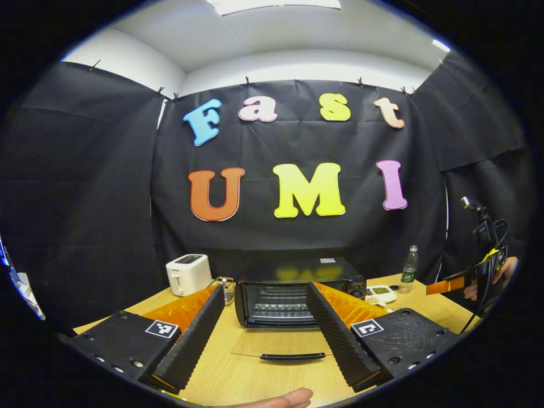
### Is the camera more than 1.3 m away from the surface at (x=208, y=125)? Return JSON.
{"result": false}

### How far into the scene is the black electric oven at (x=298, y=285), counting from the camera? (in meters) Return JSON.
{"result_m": 0.370}

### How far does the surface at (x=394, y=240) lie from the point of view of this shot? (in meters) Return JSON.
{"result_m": 0.754}

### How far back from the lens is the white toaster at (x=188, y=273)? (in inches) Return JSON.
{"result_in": 22.1}

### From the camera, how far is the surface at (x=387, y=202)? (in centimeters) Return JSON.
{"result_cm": 77.2}

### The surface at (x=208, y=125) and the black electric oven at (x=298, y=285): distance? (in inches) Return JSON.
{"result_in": 40.2}

